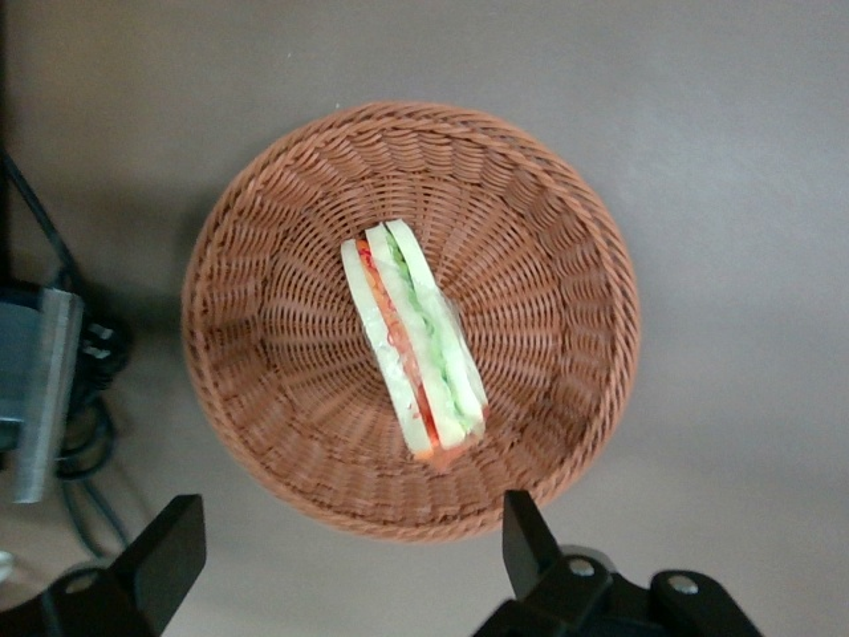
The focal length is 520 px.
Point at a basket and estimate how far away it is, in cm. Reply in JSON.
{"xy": [556, 264], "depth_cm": 35.7}
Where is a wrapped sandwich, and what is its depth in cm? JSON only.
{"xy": [414, 344], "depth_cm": 28.8}
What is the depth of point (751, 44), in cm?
32.7
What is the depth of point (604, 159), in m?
0.348
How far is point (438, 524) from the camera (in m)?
0.368
